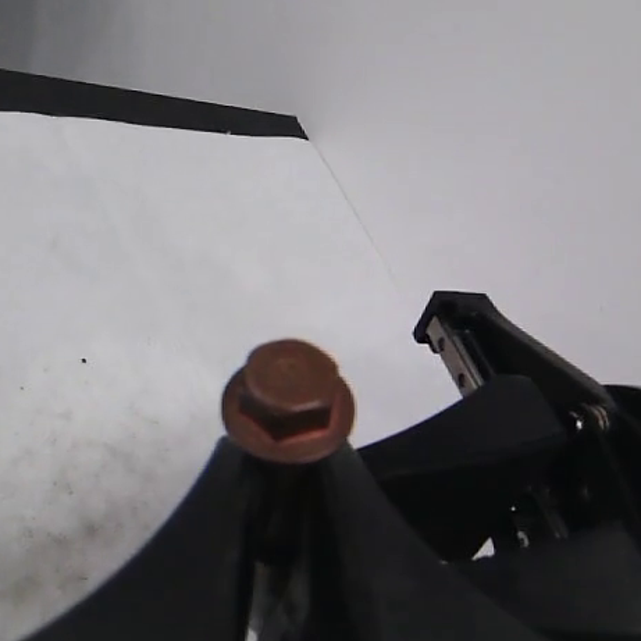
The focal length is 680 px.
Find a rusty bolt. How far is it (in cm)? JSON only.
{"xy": [289, 409], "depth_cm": 9.0}
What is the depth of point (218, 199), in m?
0.68
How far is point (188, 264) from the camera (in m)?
0.60
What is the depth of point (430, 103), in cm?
76.8
